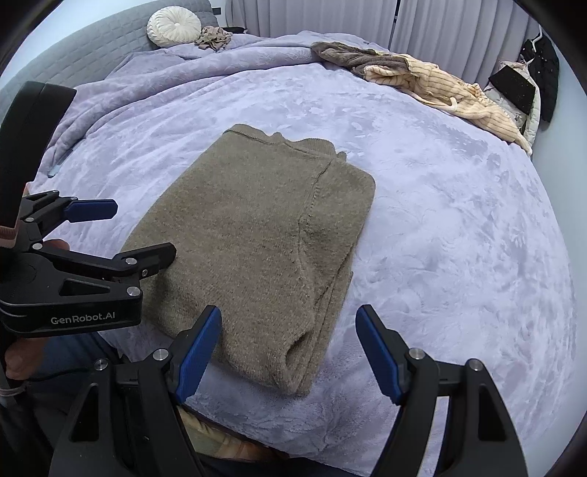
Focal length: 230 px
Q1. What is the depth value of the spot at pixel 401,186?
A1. 28 centimeters.

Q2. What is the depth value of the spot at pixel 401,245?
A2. 22 centimeters.

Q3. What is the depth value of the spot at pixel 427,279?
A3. 20 centimeters.

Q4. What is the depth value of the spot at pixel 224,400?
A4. 17 centimeters.

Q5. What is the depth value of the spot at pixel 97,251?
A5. 22 centimeters.

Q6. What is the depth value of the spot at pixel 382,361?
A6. 8 centimeters.

